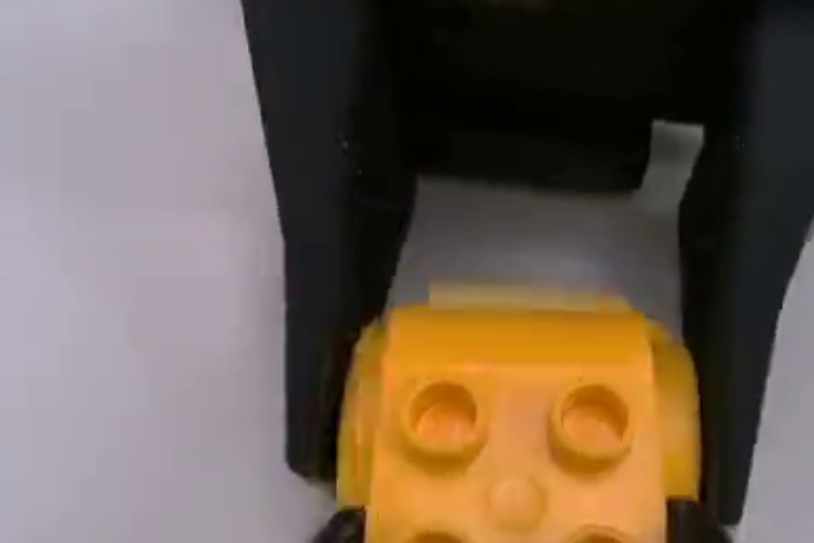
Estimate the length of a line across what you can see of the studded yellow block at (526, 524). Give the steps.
Actual span ≈ 3.2 cm
Endpoints: (367, 524), (665, 524)
Span in pixels = 665 − 367 = 298 px
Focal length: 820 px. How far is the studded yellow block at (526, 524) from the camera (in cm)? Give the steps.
Distance = focal length × actual span / span in pixels = 820 × 3.2 / 298 = 8.8 cm
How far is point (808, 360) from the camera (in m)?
0.17
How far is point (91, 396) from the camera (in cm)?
15.7
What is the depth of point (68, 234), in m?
0.18
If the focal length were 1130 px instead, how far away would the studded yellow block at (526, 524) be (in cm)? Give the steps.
Distance = focal length × actual span / span in pixels = 1130 × 3.2 / 298 = 12.1 cm
